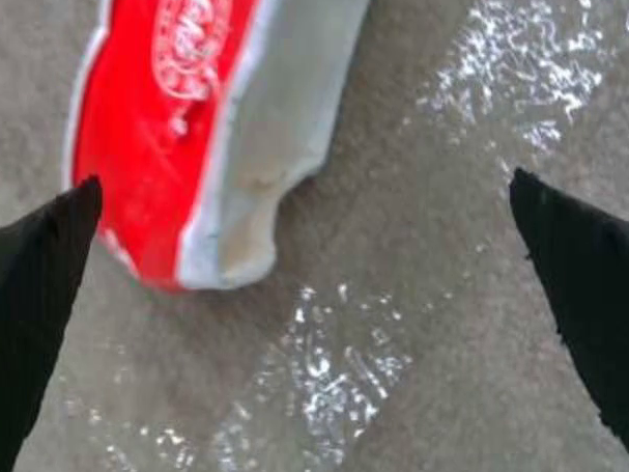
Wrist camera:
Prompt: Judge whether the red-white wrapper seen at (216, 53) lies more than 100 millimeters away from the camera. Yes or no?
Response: Yes.

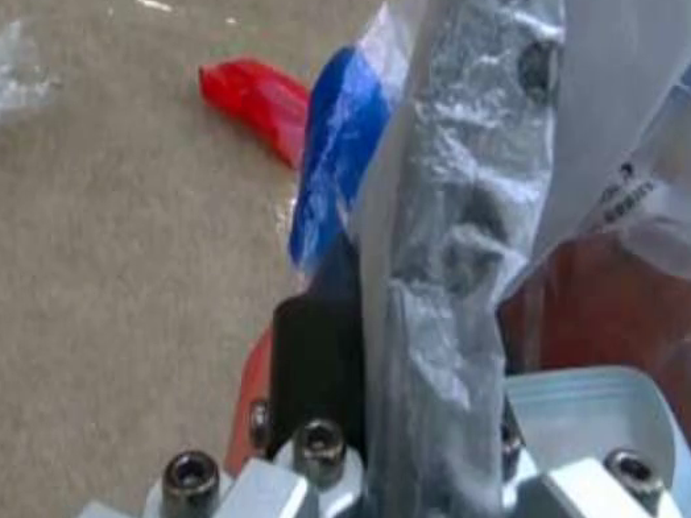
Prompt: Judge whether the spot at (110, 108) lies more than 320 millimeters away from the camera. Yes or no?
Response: Yes.

